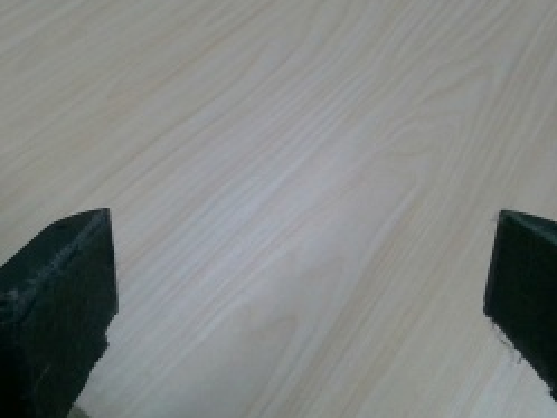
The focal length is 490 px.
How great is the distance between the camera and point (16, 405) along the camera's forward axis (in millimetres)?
65

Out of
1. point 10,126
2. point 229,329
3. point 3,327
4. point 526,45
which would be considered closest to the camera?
point 3,327

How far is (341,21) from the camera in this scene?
37.3 centimetres

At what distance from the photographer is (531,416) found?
22.4 cm

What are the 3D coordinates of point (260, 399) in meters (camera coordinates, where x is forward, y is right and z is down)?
(0.219, -0.008, 0.086)

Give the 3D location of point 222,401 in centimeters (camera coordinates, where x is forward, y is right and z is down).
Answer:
(21.7, -2.5, 8.6)

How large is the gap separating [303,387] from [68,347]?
6.51 inches

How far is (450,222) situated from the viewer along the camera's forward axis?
0.914 ft

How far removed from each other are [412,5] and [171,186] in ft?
0.830

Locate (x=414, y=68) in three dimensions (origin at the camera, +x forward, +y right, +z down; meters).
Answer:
(0.350, 0.097, -0.101)

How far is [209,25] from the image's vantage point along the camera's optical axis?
0.362 meters

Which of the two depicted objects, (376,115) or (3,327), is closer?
(3,327)

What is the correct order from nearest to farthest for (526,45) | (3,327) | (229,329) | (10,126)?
1. (3,327)
2. (229,329)
3. (10,126)
4. (526,45)

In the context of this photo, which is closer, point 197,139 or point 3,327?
point 3,327

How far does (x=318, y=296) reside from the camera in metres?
0.248

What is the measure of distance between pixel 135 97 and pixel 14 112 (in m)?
0.077

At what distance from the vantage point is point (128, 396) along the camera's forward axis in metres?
0.216

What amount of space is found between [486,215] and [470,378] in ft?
0.317

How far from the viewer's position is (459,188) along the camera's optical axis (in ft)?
0.960

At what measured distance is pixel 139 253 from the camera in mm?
254

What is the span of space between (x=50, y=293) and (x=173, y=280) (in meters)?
0.180

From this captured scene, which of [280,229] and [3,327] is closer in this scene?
[3,327]

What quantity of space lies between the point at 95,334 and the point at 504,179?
27.6 cm
